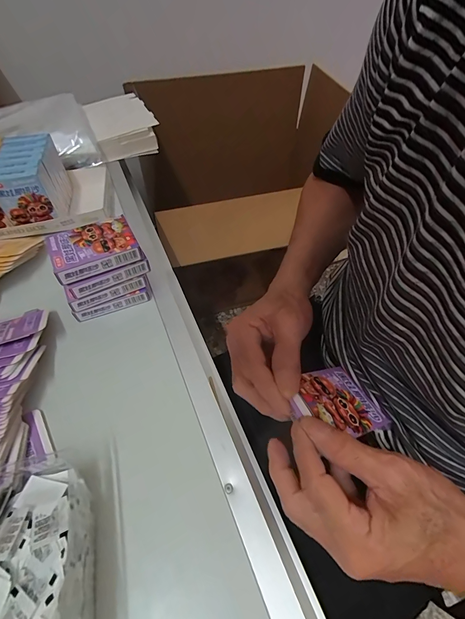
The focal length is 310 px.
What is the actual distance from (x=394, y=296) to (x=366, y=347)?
0.064m

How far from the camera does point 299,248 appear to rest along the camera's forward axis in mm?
352

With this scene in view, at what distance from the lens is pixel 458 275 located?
189mm

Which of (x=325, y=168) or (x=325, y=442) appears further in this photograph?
(x=325, y=168)

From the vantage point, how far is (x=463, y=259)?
0.184 meters

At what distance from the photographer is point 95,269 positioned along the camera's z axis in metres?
0.337

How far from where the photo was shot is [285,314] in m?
0.281

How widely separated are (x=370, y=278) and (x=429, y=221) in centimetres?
7.7

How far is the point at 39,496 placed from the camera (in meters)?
0.245

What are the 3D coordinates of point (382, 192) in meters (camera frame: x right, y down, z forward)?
(0.112, -0.087, 0.234)

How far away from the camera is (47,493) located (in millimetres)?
248

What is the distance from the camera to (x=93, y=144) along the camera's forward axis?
58.8 cm

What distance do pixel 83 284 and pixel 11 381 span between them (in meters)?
0.117

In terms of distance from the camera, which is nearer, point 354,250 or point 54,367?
point 354,250

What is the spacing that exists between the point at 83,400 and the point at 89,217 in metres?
0.278

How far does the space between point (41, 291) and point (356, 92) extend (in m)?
0.416

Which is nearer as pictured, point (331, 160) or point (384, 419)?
point (384, 419)

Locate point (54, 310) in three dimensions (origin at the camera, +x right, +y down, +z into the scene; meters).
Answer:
(-0.229, 0.001, 0.402)

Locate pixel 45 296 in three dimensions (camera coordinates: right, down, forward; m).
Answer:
(-0.239, -0.017, 0.403)

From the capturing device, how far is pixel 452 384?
21.3 cm

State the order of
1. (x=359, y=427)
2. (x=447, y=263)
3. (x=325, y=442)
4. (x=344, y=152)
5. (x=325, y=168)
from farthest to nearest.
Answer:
(x=325, y=168)
(x=344, y=152)
(x=359, y=427)
(x=325, y=442)
(x=447, y=263)

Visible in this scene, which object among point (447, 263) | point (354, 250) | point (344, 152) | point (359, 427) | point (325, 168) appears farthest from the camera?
point (325, 168)

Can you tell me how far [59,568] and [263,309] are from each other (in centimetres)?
24.0
